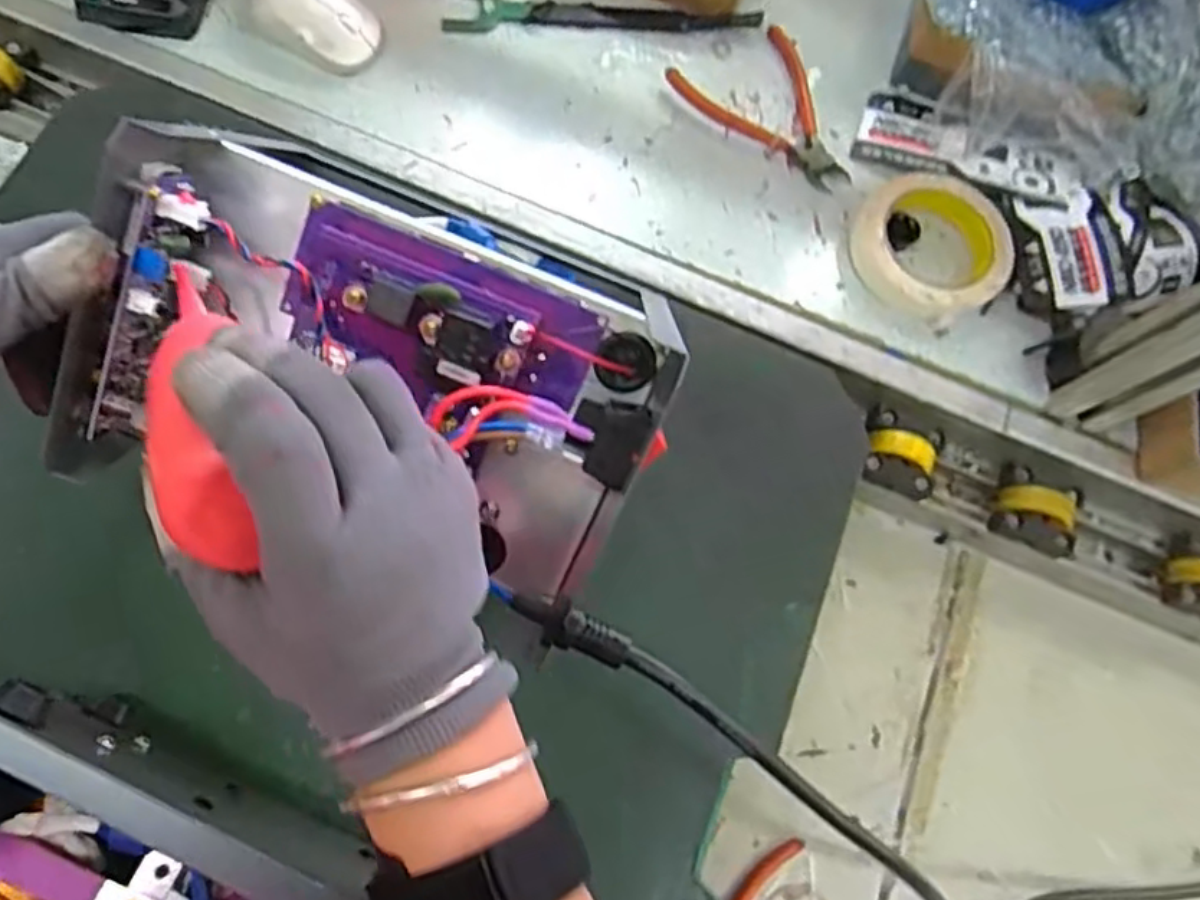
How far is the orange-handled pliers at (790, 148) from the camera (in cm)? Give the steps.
Edge pixels: (768, 26), (833, 182)
Real size parallel to the image plane ≈ 12.7 cm
Size in pixels = √((833 - 768)² + (182 - 26)²) = 169 px
Focal length ≈ 840 px
Distance from the camera = focal length × real size / size in pixels = 840 × 12.7 / 169 = 63.1 cm
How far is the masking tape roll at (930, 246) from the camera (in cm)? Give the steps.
Edge pixels: (847, 250), (1014, 250)
Real size parallel to the image plane ≈ 11.9 cm
Size in pixels = 1014 - 847 = 167 px
Distance from the camera = focal length × real size / size in pixels = 840 × 11.9 / 167 = 59.9 cm
